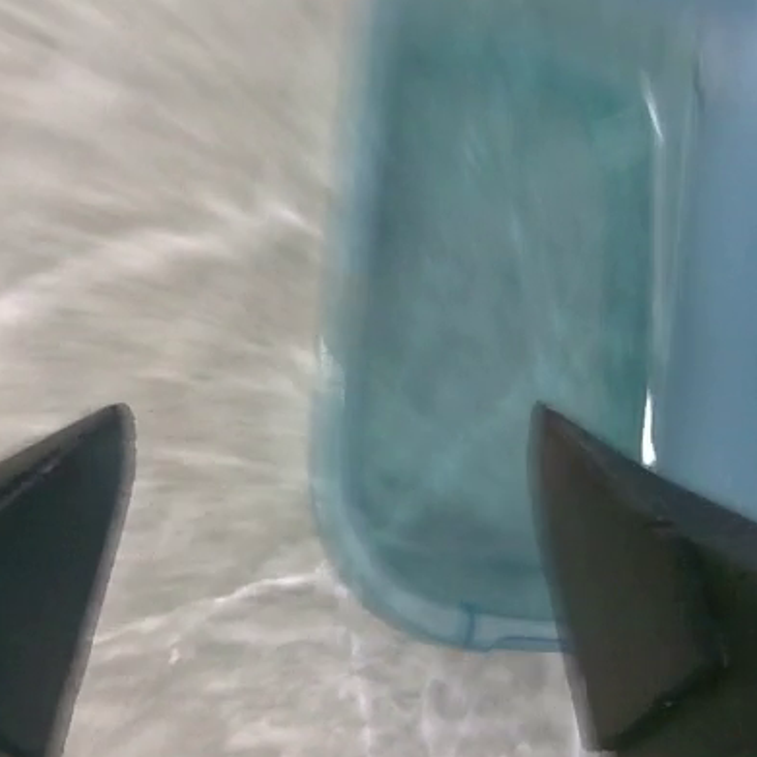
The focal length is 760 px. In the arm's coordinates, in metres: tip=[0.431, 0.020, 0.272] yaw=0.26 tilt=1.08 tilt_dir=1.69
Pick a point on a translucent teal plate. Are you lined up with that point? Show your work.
Translucent teal plate: at (568, 229)
Spot straight below the gripper: (221, 454)
Offset right in the image ≈ 0.202 m
Offset up in the image ≈ 0.136 m
Image right, in the arm's axes = (cos(yaw), sin(yaw)) = (cos(0.26), sin(0.26)) = (0.966, 0.257)
Image up, in the arm's axes = (-sin(yaw), cos(yaw)) = (-0.257, 0.966)
Move = offset right × image right + offset up × image up = 0.202 × (0.966, 0.257) + 0.136 × (-0.257, 0.966) = (0.160, 0.183) m
Target = tip + move = (0.431, 0.020) + (0.160, 0.183) = (0.591, 0.203) m
Length of the move = √(0.160² + 0.183²) = 0.243 m
Lined up (within 0.02 m)? 0.243 ≥ 0.02, so no
